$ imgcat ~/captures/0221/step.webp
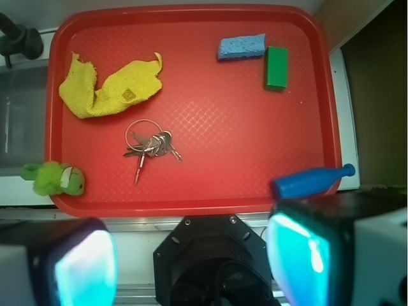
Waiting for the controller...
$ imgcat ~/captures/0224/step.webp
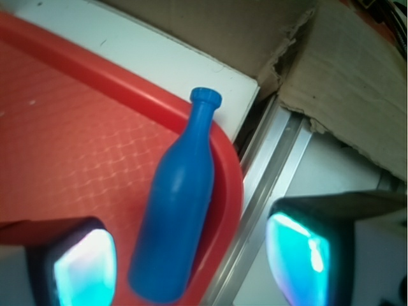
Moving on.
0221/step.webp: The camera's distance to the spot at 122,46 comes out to 0.31 m.
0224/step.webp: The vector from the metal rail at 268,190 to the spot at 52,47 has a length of 0.16 m.
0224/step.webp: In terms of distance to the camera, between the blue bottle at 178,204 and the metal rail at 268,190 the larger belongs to the metal rail.
